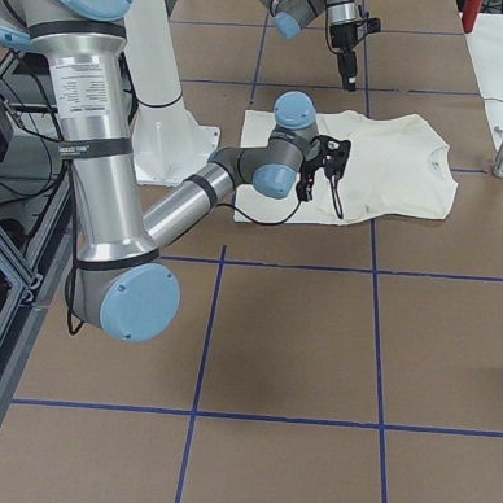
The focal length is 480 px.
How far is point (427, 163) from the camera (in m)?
1.47
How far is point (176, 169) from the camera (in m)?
1.43
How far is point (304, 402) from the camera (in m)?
1.04
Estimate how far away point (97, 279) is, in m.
0.66
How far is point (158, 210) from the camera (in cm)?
87.7
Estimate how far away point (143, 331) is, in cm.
68.2
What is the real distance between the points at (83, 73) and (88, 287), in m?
0.28
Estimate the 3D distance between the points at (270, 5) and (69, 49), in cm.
99.4
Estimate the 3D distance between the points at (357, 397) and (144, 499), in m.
0.48
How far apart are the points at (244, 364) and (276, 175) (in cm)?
44.5
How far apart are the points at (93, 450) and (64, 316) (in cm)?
34.4
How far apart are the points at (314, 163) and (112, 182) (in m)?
0.50
